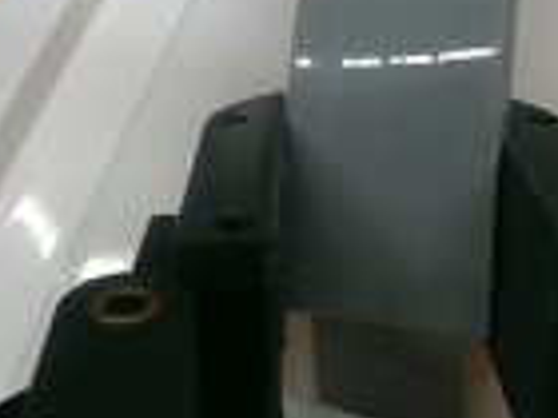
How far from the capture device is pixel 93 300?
7.4cm

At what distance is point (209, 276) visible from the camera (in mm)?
77

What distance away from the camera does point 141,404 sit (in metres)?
0.062

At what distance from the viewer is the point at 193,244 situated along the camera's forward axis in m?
0.077

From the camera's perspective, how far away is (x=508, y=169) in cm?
9.6

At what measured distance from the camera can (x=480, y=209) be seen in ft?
0.331

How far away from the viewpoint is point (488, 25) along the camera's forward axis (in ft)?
0.341

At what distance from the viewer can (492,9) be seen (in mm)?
104

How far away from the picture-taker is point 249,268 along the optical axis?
0.253ft
